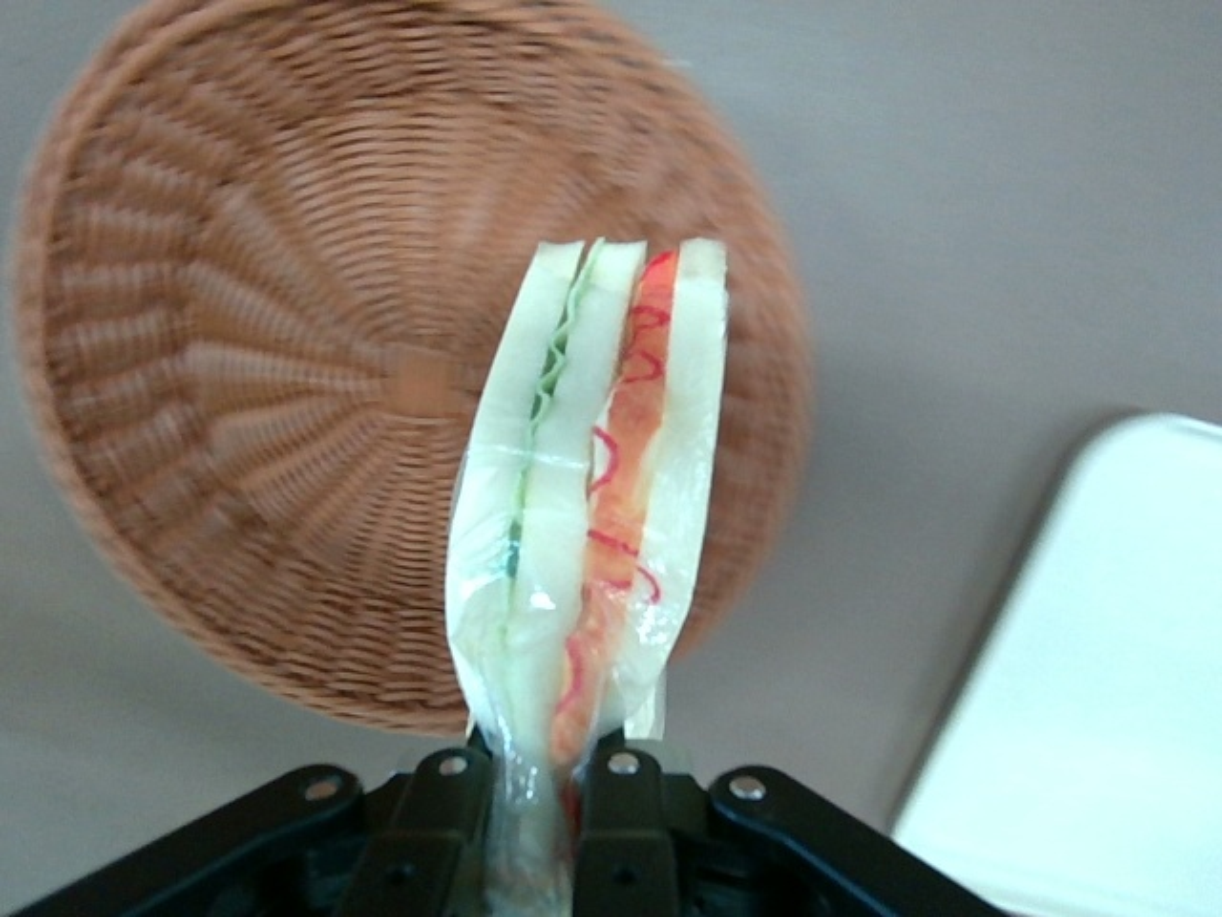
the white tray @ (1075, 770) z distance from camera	14.4 in
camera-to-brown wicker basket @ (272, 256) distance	11.7 in
